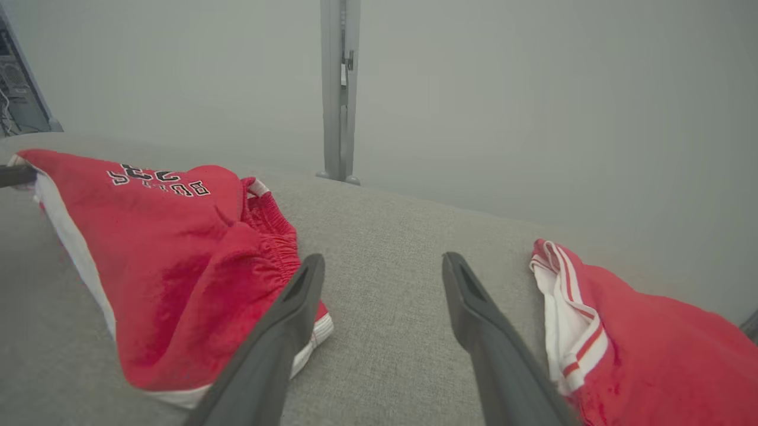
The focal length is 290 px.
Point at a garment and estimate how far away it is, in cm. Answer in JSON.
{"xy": [172, 248], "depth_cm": 15.2}
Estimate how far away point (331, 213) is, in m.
0.32
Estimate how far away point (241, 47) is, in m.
0.61
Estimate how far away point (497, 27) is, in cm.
48.0
